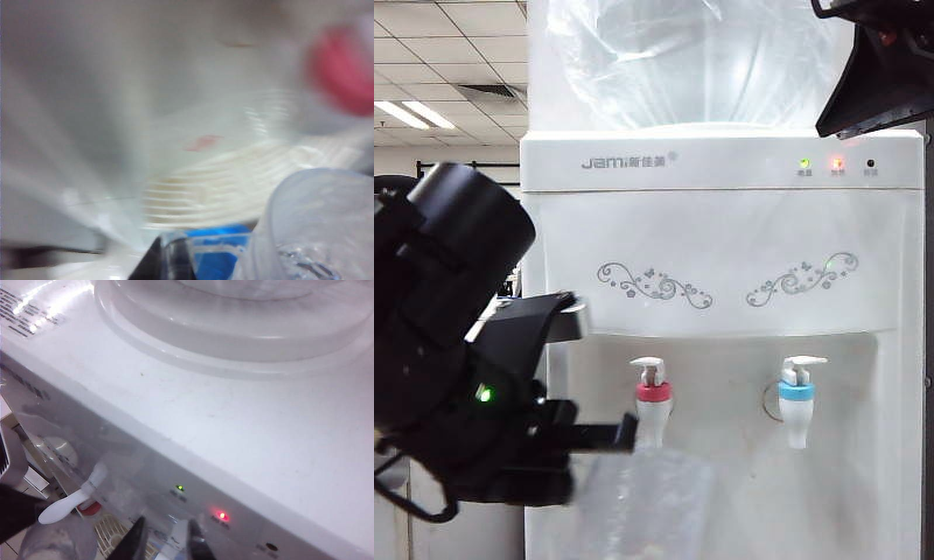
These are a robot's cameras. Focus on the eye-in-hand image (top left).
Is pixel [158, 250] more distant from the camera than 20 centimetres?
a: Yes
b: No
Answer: b
